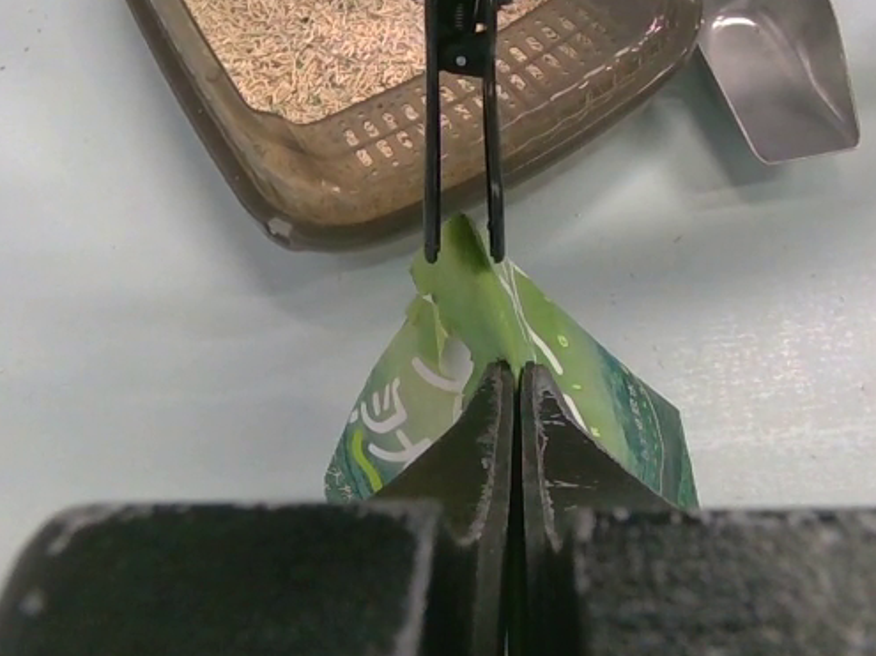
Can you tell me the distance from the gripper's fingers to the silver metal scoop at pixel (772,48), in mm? 337 mm
